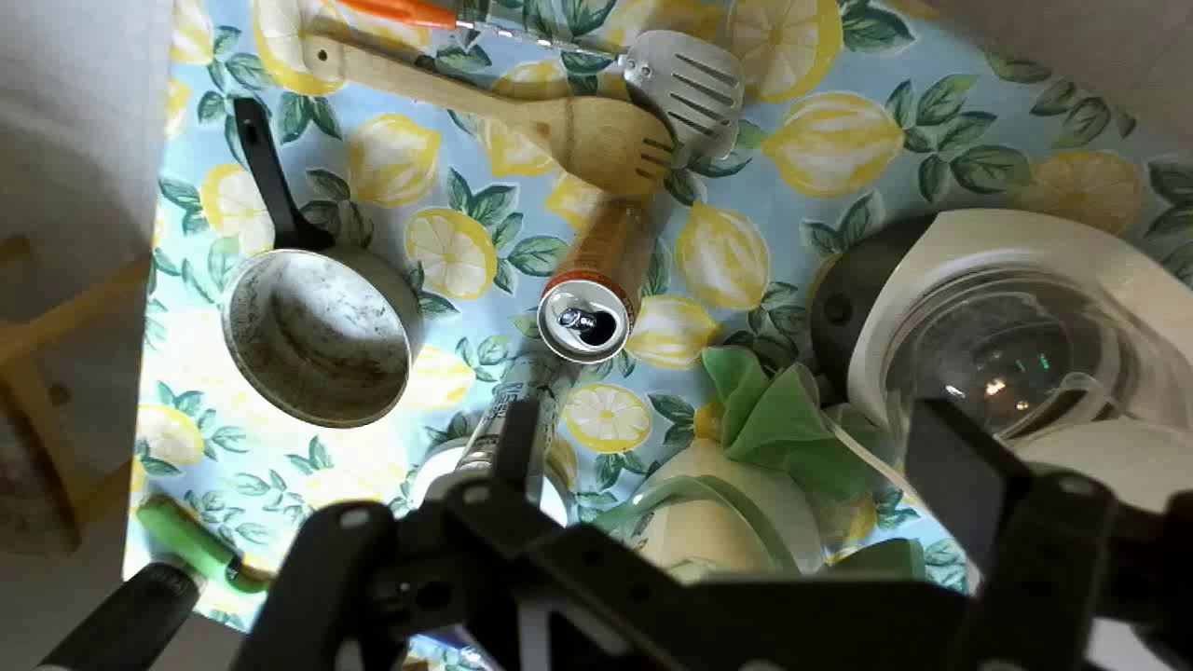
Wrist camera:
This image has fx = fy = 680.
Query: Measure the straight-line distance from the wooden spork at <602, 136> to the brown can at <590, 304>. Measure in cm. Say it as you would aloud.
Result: sixteen centimetres
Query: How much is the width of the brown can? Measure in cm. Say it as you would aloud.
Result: five centimetres
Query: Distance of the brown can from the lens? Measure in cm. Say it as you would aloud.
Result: thirty-nine centimetres
